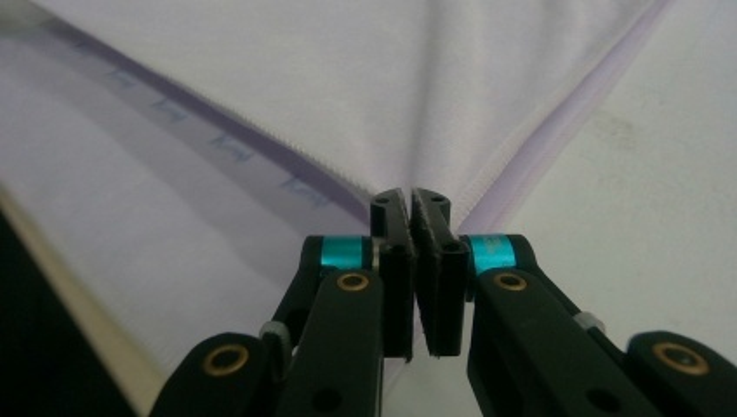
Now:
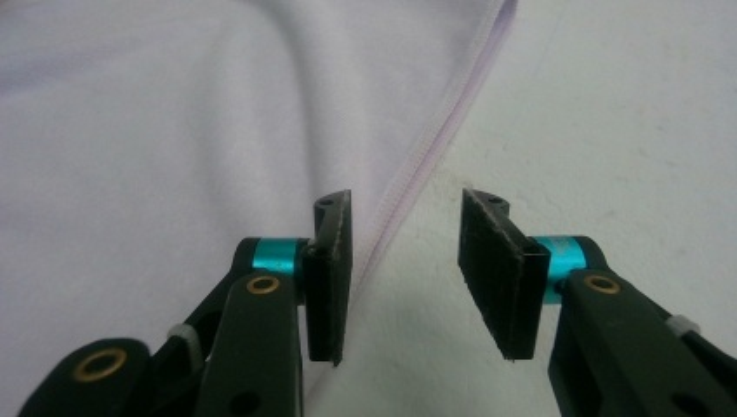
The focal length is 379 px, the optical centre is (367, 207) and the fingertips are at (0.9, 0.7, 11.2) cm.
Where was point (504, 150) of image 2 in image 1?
[661, 104]
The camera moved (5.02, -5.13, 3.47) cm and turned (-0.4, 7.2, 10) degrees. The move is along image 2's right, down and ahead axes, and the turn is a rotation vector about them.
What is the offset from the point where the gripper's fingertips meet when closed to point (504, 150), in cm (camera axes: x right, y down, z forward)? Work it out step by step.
In image 1: (661, 104)
Lens distortion: small
Without the rotation = (661, 104) rotated by (0.4, -7.2, -10) degrees = (572, 68)
Disparity in y = 68 − 150 = -82 px
Pixels from centre = 68 − 207 = -139 px
Depth = (focal length × move down − pixels from centre × move ahead) ÷ disparity = (379 × (-5.13) − (-139) × 3.47) ÷ (-82) = (-1944.27 − (-482.33)) ÷ (-82) = -1461.94 ÷ (-82) = 17.8 cm
Right of the camera = (x − centre x) × depth ÷ focal length = (504 − 367) × 17.8 ÷ 379 = 6.4 cm
Down from the camera = (y − centre y) × depth ÷ focal length = (150 − 207) × 17.8 ÷ 379 = -2.7 cm
Offset = (right, down, depth) − fingertips = (6.4, -2.7, 17.8) − (0.9, 0.7, 11.2) = (5.5, -3.4, 6.6) cm
Would closing now pinch that exact spot? no
